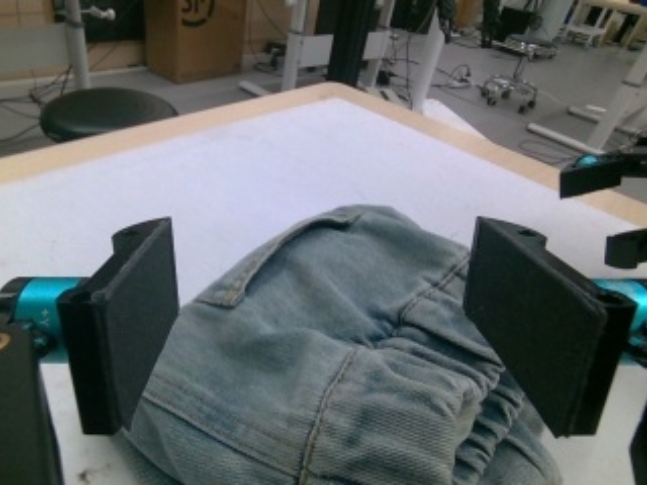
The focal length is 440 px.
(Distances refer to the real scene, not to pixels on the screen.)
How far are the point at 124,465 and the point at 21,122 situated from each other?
2.085 meters

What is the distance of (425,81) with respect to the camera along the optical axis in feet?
7.315

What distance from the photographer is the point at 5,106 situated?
6.083 ft

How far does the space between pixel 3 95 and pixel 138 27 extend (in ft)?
2.820

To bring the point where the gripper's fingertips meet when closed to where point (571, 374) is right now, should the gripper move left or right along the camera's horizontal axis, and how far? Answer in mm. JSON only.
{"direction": "right", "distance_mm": 42}

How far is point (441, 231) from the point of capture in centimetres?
38.1

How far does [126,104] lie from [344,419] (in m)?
1.080

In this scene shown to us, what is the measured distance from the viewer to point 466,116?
2751 mm

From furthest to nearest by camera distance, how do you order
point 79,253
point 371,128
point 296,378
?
point 371,128 → point 79,253 → point 296,378

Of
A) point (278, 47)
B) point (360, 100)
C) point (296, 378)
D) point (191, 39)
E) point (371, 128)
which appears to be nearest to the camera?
point (296, 378)

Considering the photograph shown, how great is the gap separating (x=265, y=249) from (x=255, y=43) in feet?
9.721

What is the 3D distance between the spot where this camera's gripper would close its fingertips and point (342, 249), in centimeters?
10.9

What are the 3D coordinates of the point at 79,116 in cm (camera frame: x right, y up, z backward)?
(-54.6, 28.4, -93.4)

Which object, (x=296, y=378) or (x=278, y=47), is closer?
(x=296, y=378)

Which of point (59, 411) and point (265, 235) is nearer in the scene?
point (59, 411)

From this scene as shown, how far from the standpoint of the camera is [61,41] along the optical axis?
1.551 metres

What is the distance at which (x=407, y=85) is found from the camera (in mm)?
2967

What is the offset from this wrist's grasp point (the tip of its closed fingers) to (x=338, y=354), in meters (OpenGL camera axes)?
(0.006, -0.036, -0.055)

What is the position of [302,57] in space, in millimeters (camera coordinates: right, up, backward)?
(-110, 924, -2186)

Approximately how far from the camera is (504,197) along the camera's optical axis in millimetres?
458

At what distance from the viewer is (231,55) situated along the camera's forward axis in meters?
2.619

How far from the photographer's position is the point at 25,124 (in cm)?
175.7

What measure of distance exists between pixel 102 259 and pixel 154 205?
73 mm

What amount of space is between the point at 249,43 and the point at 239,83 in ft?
1.458

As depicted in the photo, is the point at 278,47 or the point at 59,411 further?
the point at 278,47

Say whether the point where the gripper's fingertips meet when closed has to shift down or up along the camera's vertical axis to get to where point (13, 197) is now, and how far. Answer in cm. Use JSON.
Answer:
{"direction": "up", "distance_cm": 4.2}

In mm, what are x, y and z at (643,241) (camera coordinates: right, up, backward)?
(184, 1, -270)
